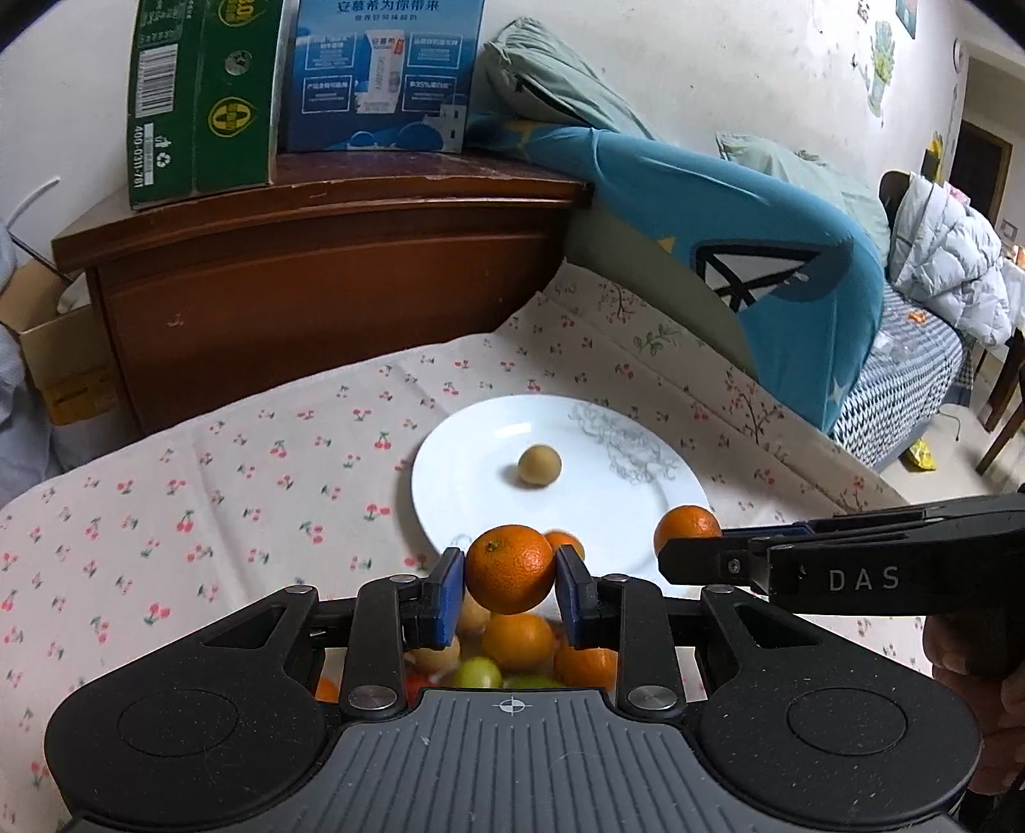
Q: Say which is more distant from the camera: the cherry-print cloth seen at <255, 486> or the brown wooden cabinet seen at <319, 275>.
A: the brown wooden cabinet
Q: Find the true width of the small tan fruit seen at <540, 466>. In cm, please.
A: 3.0 centimeters
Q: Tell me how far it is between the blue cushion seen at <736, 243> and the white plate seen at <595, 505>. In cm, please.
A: 23.4 centimeters
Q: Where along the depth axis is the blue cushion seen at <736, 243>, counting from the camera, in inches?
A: 12.8 inches
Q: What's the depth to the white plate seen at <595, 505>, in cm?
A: 32.3 centimeters
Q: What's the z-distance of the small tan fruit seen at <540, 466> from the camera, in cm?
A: 31.6 centimeters
